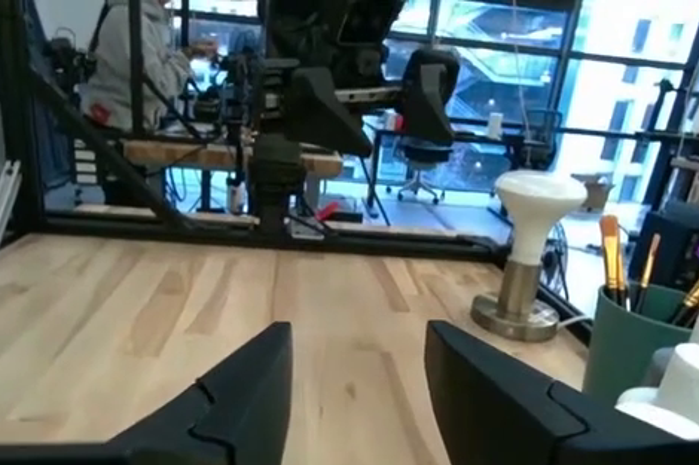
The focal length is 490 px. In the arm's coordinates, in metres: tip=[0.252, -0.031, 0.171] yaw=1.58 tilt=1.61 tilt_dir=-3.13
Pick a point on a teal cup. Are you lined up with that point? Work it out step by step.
Teal cup: pixel (628, 336)
Where the gripper would land if lowered straight down: below the image
Error right in the image ≈ 0.198 m
Error up in the image ≈ 0.193 m
Image right, in the arm's axes = (cos(yaw), sin(yaw)) = (cos(1.58), sin(1.58)) = (-0.009, 1.000)
Image up, in the arm's axes = (-sin(yaw), cos(yaw)) = (-1.000, -0.009)
Move = error right × image right + error up × image up = 0.198 × (-0.009, 1.000) + 0.193 × (-1.000, -0.009) = (-0.195, 0.196) m
Goal = tip + move = (0.252, -0.031) + (-0.195, 0.196) = (0.057, 0.165) m
Distance to move = √((-0.195)² + 0.196²) = 0.276 m
Lined up (within 0.02 m)? 0.276 ≥ 0.02, so no
